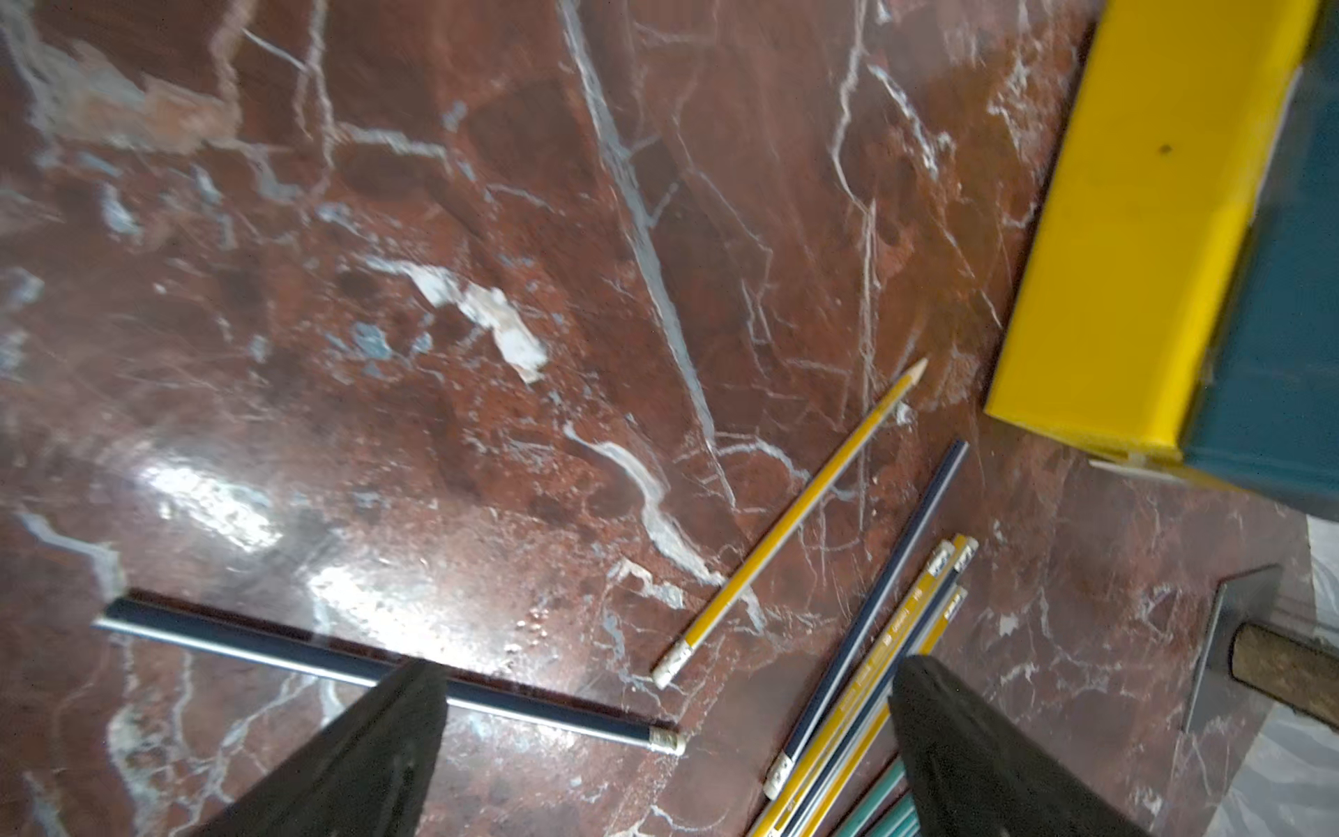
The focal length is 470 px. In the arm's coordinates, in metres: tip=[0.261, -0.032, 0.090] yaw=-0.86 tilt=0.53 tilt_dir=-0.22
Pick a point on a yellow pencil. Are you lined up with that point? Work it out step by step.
Yellow pencil: pixel (816, 489)
Where the gripper would land: (571, 532)
Offset right in the picture ≈ 0.107 m
Offset up in the picture ≈ 0.002 m
Picture right, in the arm's axes = (cos(yaw), sin(yaw)) = (cos(-0.86), sin(-0.86)) = (0.652, -0.758)
Picture up, in the arm's axes = (-sin(yaw), cos(yaw)) = (0.758, 0.652)
Move = offset right × picture right + offset up × picture up = 0.107 × (0.652, -0.758) + 0.002 × (0.758, 0.652) = (0.071, -0.080) m
Target = tip + move = (0.261, -0.032) + (0.071, -0.080) = (0.332, -0.112) m
Length of the move = √(0.071² + (-0.080)²) = 0.107 m
Lined up (within 0.02 m)? 0.107 ≥ 0.02, so no
